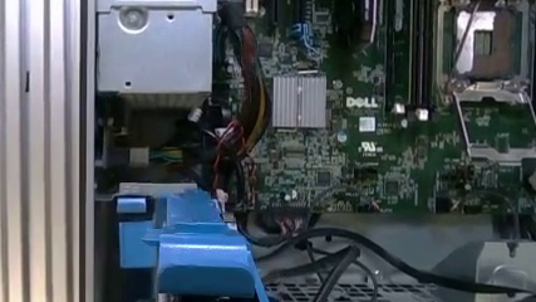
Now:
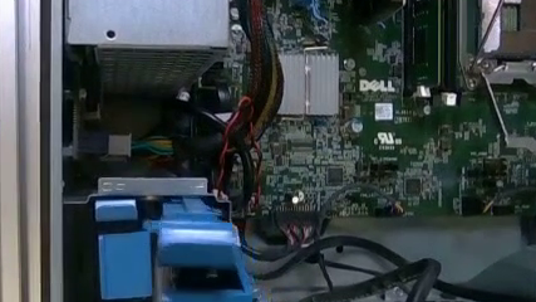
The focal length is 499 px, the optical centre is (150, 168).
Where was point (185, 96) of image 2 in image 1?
[196, 112]
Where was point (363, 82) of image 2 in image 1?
[349, 99]
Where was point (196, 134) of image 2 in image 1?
[205, 143]
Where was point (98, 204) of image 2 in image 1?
[119, 201]
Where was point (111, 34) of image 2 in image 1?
[128, 84]
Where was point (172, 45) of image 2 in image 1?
[171, 91]
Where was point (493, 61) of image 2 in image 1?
[466, 81]
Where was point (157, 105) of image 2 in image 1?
[172, 121]
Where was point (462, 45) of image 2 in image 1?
[439, 67]
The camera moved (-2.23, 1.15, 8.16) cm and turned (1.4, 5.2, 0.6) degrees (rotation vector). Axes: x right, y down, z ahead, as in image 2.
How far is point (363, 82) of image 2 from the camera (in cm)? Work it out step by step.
In image 1: (349, 99)
Lens distortion: small
With the camera's turn undone = (349, 99) rotated by (-1.4, -5.2, -0.6) degrees = (297, 112)
Shift in x = 297 − 363 = -66 px
Pixels from centre = 297 − 150 = 147 px
Depth = (focal length × move right − pixels from centre × move ahead) / shift = (499 × (-2.23) − 147 × 8.16) / (-66) = (-1112.77 − 1199.52) / (-66) = -2312.29 / (-66) = 35.0 cm
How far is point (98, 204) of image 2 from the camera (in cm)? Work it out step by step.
In image 1: (119, 201)
Lens distortion: small
With the camera's turn undone = (119, 201) rotated by (-1.4, -5.2, -0.6) degrees = (73, 214)
Shift in x = 73 − 98 = -25 px
Pixels from centre = 73 − 150 = -77 px
Depth = (focal length × move right − pixels from centre × move ahead) / shift = (499 × (-2.23) − (-77) × 8.16) / (-25) = (-1112.77 − (-628.32)) / (-25) = -484.45 / (-25) = 19.4 cm
